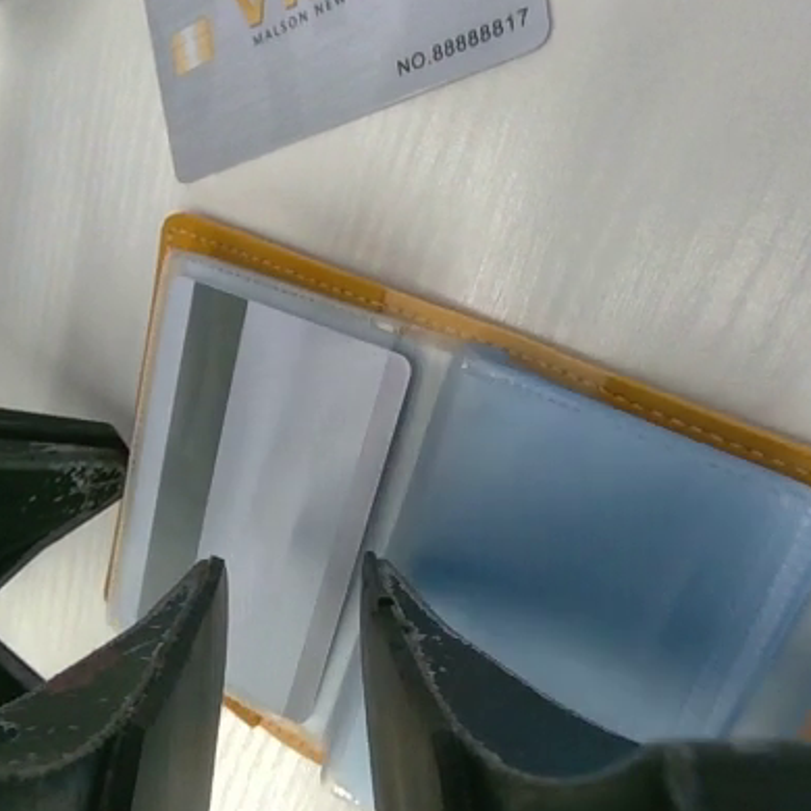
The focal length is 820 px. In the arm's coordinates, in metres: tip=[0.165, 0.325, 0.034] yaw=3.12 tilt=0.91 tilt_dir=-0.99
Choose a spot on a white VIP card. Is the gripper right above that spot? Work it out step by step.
White VIP card: at (279, 53)
Where the gripper would land: (331, 562)
Error right in the picture ≈ -0.019 m
Error up in the picture ≈ 0.099 m
Picture right, in the arm's axes = (cos(yaw), sin(yaw)) = (cos(3.12), sin(3.12)) = (-1.000, 0.022)
Picture up, in the arm's axes = (-sin(yaw), cos(yaw)) = (-0.022, -1.000)
Move = error right × picture right + error up × picture up = -0.019 × (-1.000, 0.022) + 0.099 × (-0.022, -1.000) = (0.017, -0.099) m
New position = tip + move = (0.165, 0.325) + (0.017, -0.099) = (0.182, 0.226) m
Distance to move = √(0.017² + (-0.099)²) = 0.100 m
Lined up (within 0.02 m)? 0.100 ≥ 0.02, so no
